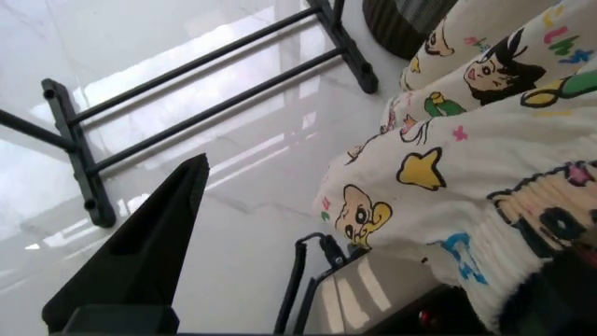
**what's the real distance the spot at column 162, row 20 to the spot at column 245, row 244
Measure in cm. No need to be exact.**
Roughly 66 centimeters.

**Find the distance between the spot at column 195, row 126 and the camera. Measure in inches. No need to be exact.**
30 inches.

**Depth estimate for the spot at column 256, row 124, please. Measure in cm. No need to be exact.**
It's roughly 77 centimeters from the lens.

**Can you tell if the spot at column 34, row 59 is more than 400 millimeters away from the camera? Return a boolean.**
true

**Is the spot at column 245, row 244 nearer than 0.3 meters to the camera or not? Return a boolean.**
false

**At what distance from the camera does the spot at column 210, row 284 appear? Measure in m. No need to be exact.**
Roughly 0.67 meters from the viewpoint.

